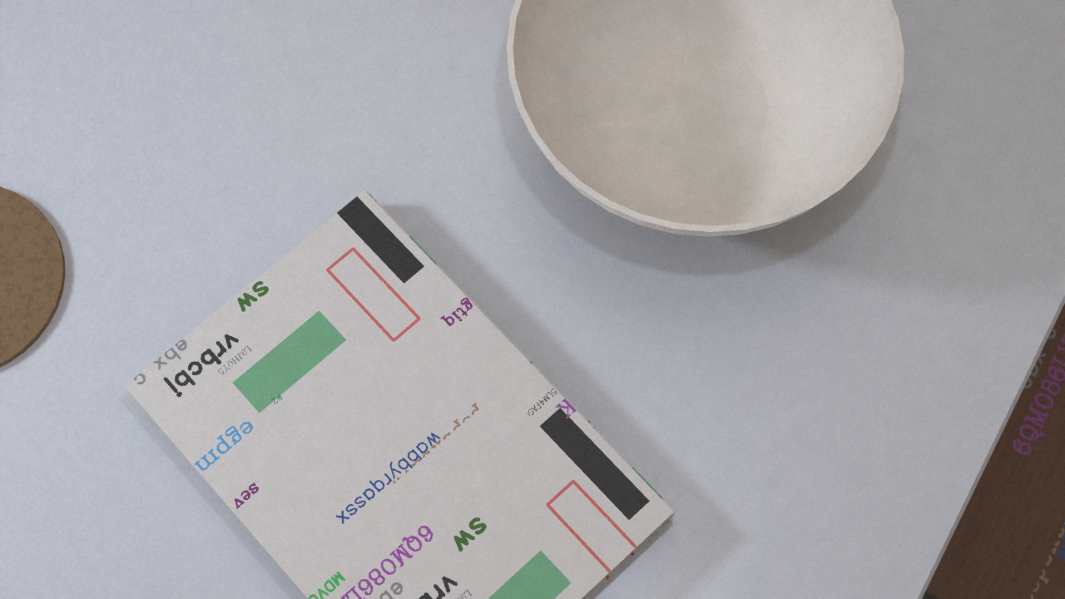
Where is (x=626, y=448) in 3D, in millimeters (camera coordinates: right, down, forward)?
(44, 70, 726)

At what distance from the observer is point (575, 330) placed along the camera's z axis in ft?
2.45

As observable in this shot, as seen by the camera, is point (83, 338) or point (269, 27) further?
point (269, 27)

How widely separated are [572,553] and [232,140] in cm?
27.2

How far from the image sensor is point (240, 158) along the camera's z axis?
2.553ft

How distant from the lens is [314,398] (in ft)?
2.35

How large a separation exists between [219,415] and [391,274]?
0.339 ft

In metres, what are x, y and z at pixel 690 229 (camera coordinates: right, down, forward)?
(0.070, -0.031, 0.693)

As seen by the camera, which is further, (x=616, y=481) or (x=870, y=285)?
(x=870, y=285)

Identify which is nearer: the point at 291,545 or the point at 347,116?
the point at 291,545

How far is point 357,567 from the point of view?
689 mm

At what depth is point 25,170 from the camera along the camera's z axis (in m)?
0.78

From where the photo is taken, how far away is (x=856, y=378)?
73.7cm

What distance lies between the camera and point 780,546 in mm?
710

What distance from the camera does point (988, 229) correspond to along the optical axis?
763mm

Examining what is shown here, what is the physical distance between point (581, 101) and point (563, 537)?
22.1cm

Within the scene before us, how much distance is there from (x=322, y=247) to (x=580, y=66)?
0.522 feet
